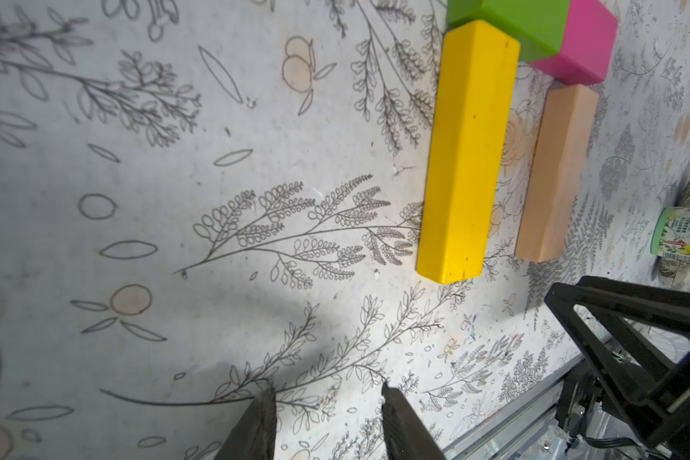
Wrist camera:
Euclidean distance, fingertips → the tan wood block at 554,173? About 167 mm from the tan wood block at 554,173.
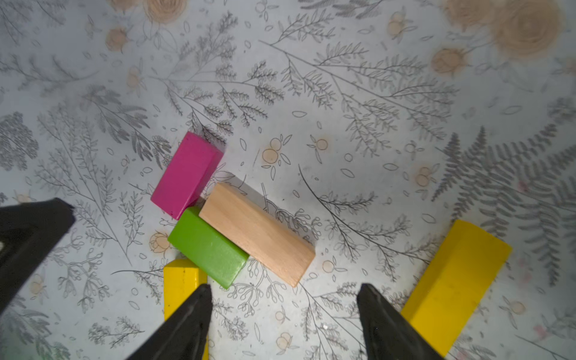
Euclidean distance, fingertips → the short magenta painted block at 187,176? About 113 mm from the short magenta painted block at 187,176.
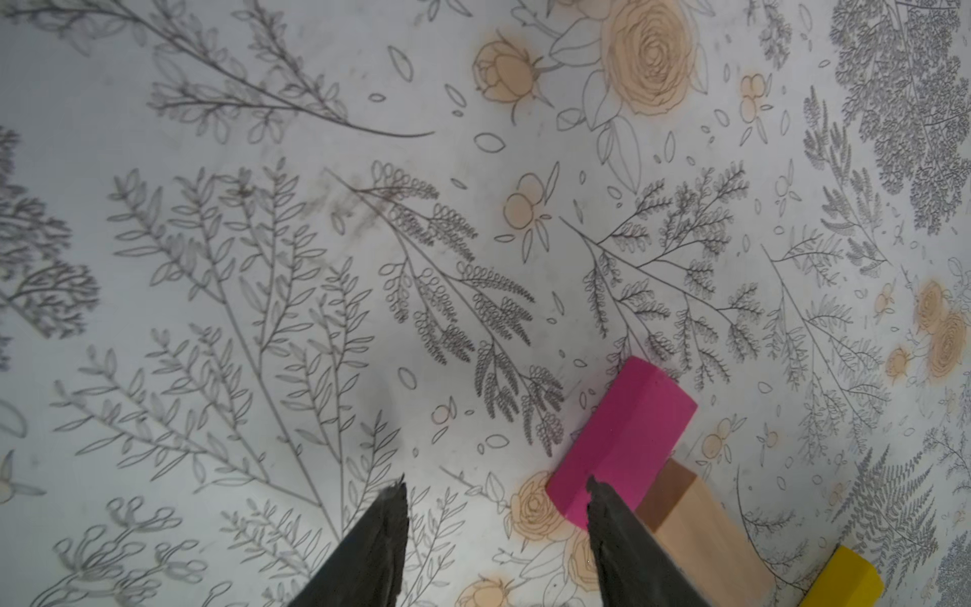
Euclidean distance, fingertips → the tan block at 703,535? About 113 mm from the tan block at 703,535.
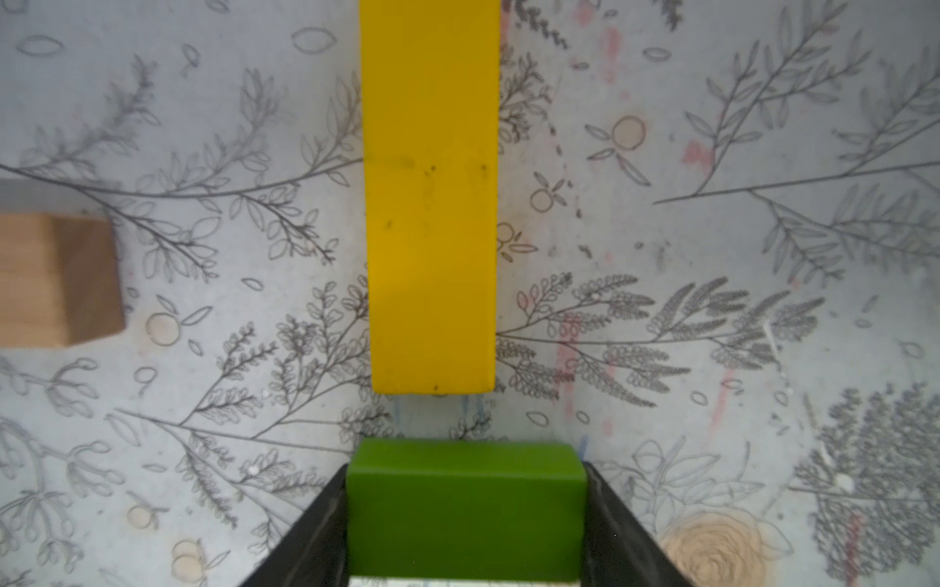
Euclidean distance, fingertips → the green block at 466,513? About 14 mm from the green block at 466,513.
